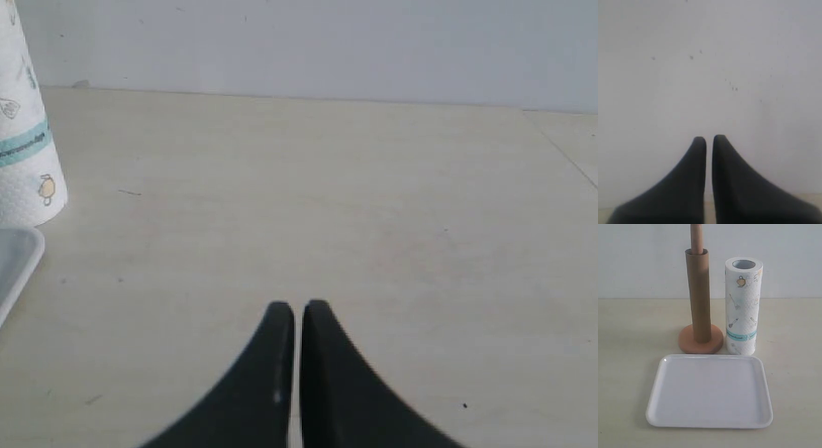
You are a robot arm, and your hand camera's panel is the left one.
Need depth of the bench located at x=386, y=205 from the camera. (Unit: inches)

Approx. 19 inches

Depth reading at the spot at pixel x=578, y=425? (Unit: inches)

Approx. 12 inches

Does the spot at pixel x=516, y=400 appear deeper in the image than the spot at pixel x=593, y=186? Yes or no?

No

